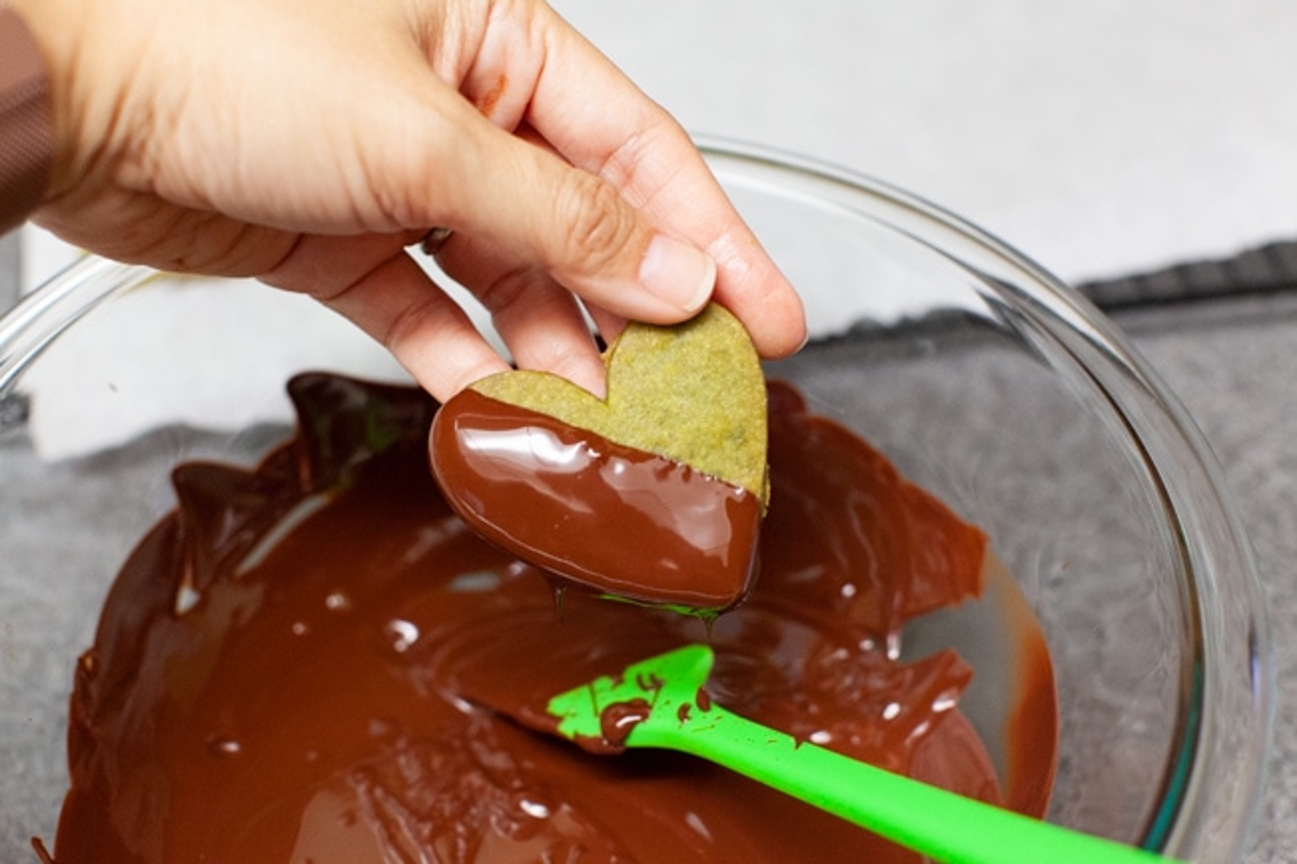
is the heart-shaped cookie thinner than 0.024 metres across
Write 1 for yes and 0 for no. 0
i need the depth for the heart-shaped cookie
Give it in m. Leave out the unit. 0.342
